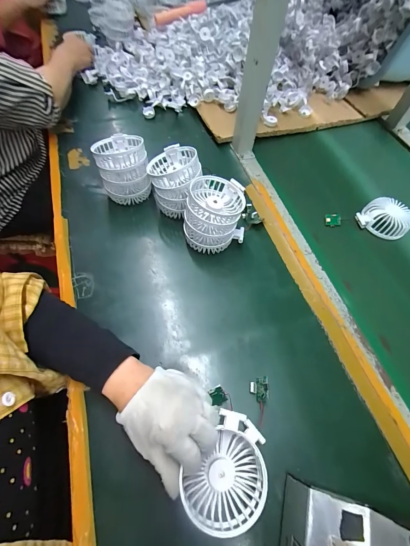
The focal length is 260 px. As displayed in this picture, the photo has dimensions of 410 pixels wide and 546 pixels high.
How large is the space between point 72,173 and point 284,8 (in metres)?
0.458

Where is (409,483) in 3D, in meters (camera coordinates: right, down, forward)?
(0.242, 0.249, 0.312)

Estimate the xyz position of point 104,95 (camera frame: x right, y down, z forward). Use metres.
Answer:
(-0.253, -0.449, 0.660)

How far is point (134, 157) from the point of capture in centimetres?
46.3

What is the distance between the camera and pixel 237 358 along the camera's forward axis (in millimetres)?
383

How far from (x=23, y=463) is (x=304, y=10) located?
4.032 ft

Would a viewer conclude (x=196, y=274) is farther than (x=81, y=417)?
Yes

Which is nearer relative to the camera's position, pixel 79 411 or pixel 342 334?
pixel 79 411

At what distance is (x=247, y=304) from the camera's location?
42.5 centimetres

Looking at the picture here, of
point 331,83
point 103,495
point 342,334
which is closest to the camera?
point 103,495

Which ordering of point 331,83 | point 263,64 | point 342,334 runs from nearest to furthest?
point 342,334, point 263,64, point 331,83

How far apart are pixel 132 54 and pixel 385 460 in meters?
1.006

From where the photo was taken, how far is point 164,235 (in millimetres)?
492

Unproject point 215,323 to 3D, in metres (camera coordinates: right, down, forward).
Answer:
(0.017, 0.079, 0.409)

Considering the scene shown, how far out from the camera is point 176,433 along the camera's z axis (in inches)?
9.94

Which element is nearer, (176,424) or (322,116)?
(176,424)

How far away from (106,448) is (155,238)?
0.326 m

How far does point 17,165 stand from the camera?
58.7cm

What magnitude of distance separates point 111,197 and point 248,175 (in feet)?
0.966

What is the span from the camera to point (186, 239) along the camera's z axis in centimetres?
47.2

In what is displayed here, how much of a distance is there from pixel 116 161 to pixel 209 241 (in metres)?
0.210

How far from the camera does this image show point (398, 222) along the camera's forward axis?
1.617ft

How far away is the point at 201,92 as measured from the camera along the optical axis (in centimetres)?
64.4
